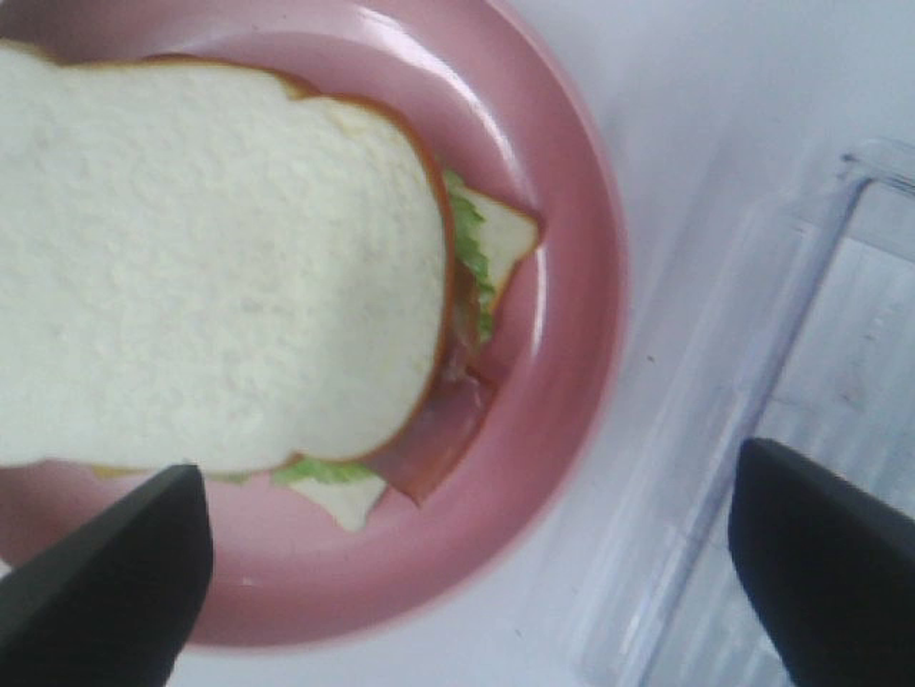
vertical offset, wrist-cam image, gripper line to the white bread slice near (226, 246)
Approximately 0.026 m up.

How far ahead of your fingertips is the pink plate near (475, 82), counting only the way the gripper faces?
Estimated 0.123 m.

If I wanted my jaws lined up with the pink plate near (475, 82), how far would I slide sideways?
Should be 0.008 m right.

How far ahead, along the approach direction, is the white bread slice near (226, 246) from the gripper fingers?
0.070 m more.

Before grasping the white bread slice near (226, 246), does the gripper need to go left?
yes

